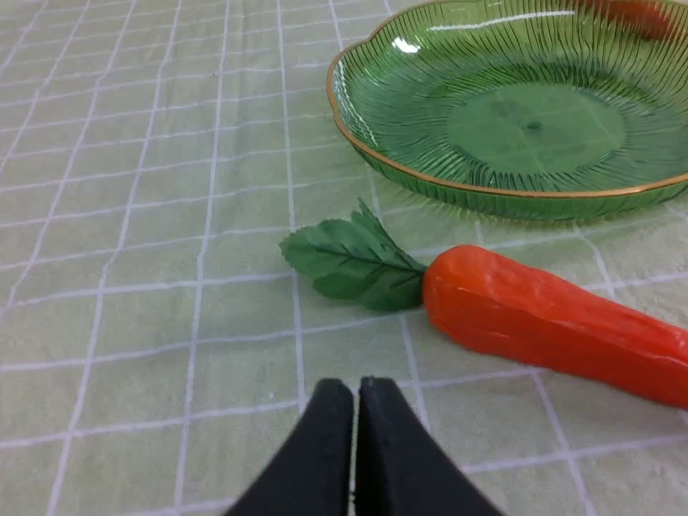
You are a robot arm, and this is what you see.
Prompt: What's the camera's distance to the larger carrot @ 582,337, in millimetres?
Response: 246 millimetres

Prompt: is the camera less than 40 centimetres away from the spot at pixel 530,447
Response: yep

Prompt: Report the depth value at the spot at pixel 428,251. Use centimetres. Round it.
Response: 33 centimetres

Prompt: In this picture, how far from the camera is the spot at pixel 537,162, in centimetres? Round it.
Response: 37 centimetres

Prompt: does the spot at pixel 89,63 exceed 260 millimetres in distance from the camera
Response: yep

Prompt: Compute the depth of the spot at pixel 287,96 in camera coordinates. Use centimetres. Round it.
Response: 47 centimetres

